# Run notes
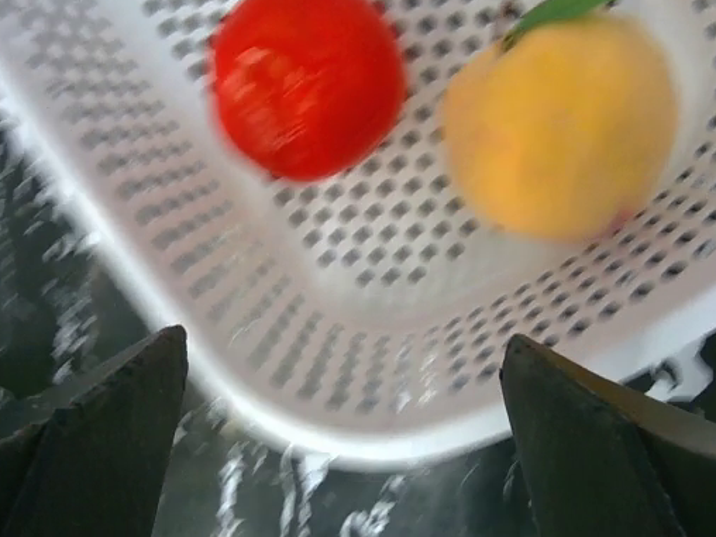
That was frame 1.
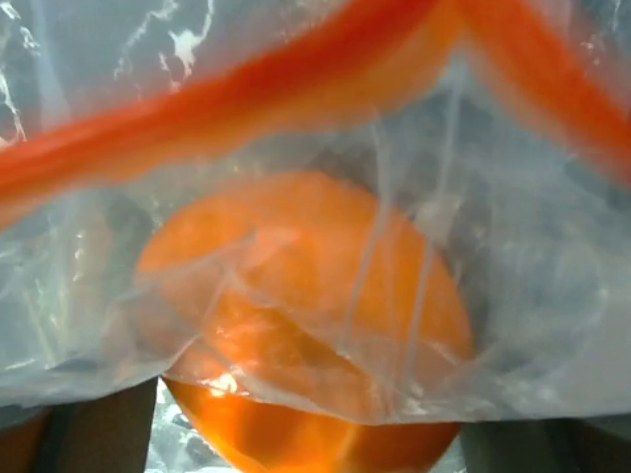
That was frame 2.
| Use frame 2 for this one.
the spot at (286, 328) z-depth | 0.098 metres |
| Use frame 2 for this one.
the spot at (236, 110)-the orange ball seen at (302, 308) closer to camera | the orange ball seen at (302, 308) |
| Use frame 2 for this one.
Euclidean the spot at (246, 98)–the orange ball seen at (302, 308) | 0.074 metres |
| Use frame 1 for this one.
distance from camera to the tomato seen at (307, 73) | 0.187 metres |
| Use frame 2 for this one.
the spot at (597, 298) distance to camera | 0.136 metres |
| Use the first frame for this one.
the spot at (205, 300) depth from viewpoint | 0.205 metres |
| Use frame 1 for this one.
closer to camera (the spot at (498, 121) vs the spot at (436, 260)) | the spot at (498, 121) |
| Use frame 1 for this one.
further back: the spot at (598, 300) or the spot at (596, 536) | the spot at (598, 300) |
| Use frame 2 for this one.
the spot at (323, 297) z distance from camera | 0.098 metres |
